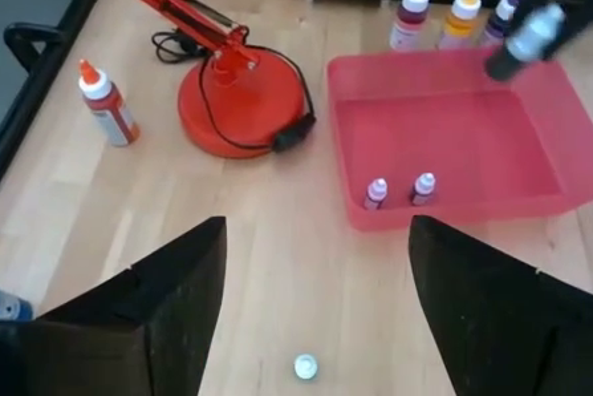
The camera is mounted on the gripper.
Of right or left, which half of the picture lacks the orange-bodied bottle seen at column 104, row 101?
A) left
B) right
B
Suppose the orange-bodied bottle seen at column 104, row 101 gets flicked horizontally so it leaves the picture as soon as possible. Does it go right or left?
A) right
B) left
B
Rotating the picture 90 degrees counterclockwise, which would sit farther left, the orange-bodied bottle seen at column 104, row 101 or the white cap seen at column 304, row 362?
A) the white cap
B) the orange-bodied bottle
B
